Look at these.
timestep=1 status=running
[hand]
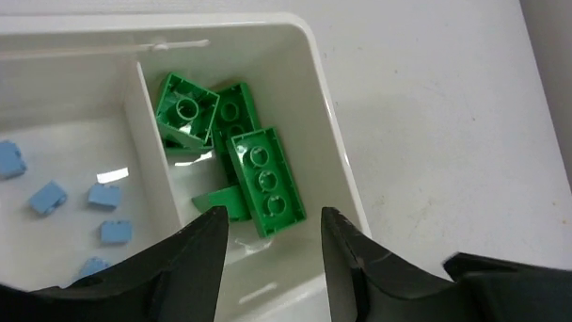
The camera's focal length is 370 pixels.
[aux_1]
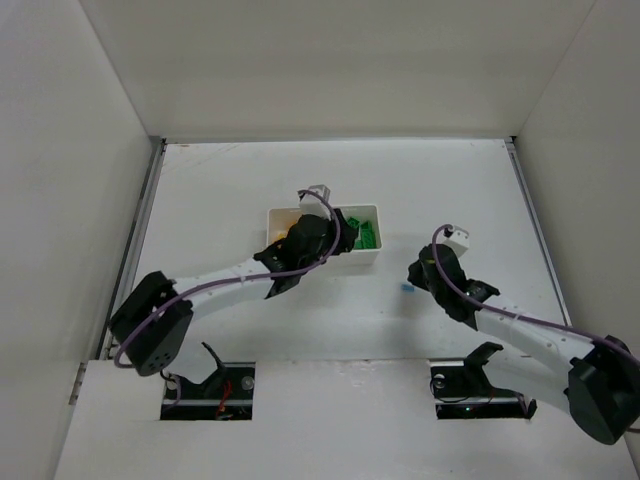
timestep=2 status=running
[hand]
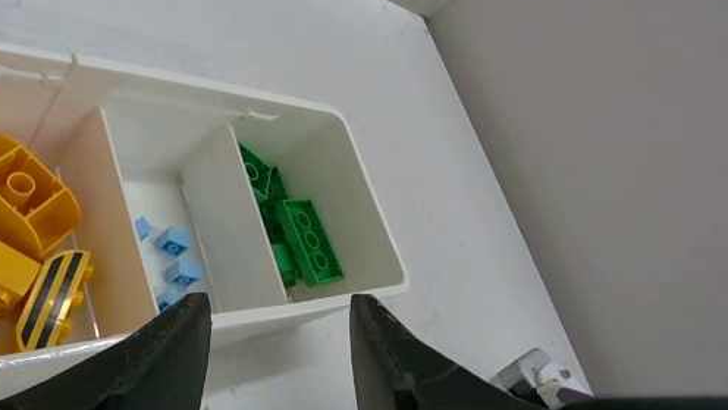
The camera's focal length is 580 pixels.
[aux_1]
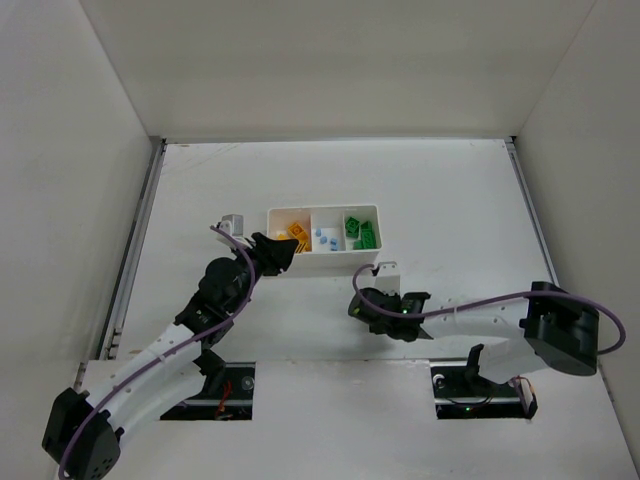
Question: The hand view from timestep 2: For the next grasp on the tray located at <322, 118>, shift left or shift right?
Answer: To bring the tool in line with the tray located at <322, 118>, nudge it right.

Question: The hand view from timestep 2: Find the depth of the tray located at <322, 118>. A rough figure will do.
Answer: The image puts the tray located at <322, 118> at a depth of 41cm.

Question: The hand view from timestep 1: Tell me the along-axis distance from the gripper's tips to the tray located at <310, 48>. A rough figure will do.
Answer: The gripper's remaining advance to be level with the tray located at <310, 48> is 10cm.

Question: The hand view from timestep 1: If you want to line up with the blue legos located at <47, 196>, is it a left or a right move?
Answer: To line up with the blue legos located at <47, 196>, the gripper must shift left.

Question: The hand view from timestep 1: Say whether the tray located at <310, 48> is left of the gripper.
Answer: No

